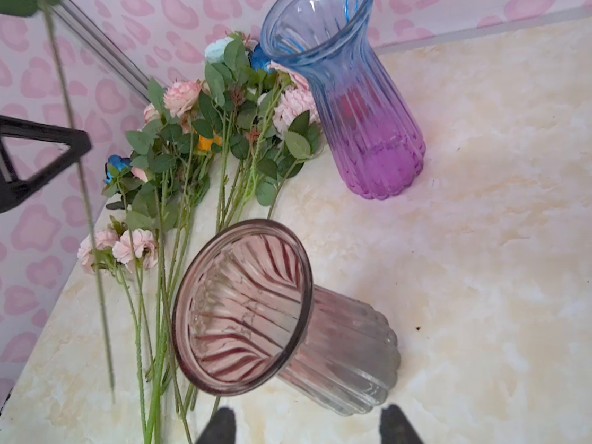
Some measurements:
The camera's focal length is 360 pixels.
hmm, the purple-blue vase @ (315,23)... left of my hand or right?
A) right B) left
A)
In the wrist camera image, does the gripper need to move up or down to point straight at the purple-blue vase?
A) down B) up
B)
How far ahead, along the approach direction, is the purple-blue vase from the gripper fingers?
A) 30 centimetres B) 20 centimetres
A)
